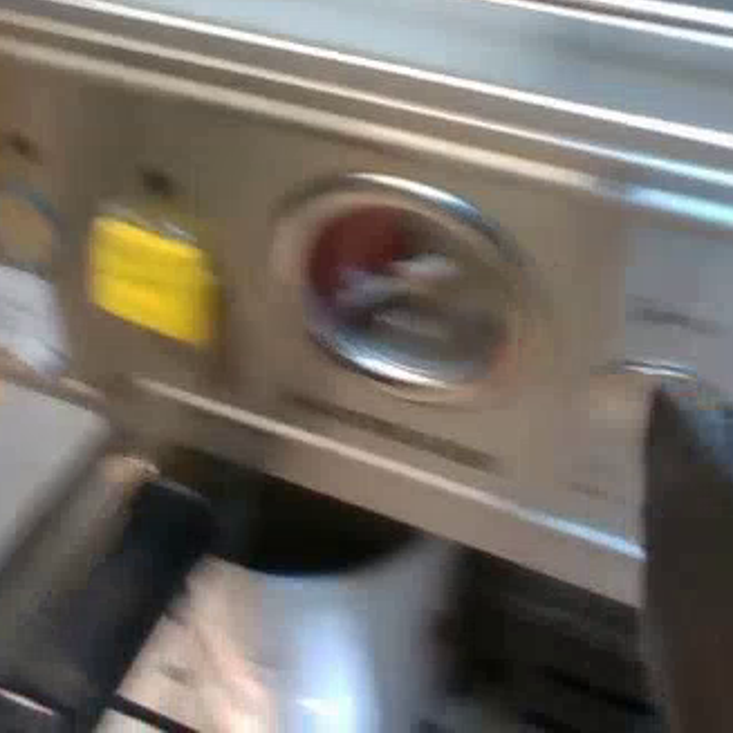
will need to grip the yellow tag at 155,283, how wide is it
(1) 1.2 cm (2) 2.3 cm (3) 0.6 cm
2
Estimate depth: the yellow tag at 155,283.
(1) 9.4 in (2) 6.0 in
1
